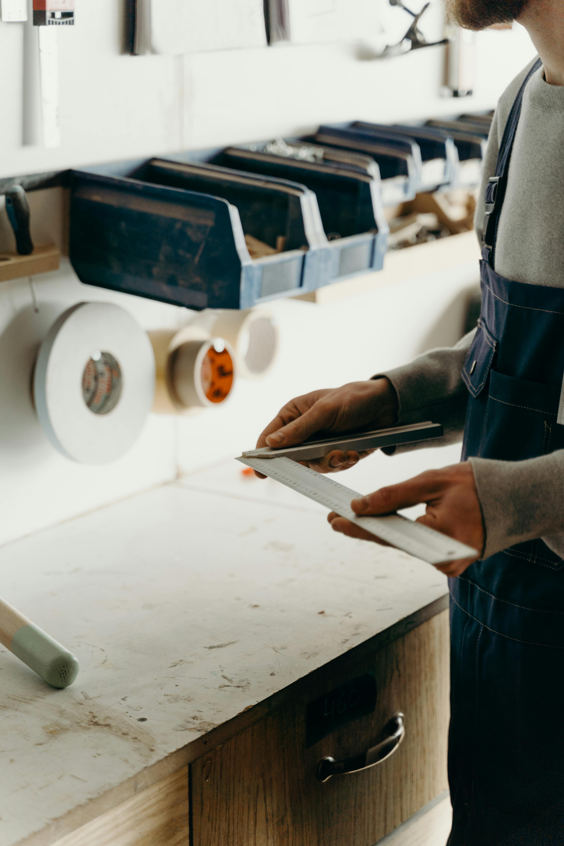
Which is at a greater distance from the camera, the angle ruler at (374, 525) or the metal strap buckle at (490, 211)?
metal strap buckle
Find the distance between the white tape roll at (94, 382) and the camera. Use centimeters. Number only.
193.4
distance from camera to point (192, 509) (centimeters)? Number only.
201.3
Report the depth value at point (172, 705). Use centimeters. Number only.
148.0
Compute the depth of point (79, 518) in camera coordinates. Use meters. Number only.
1.980
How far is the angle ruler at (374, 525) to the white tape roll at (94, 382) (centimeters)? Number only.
68.7
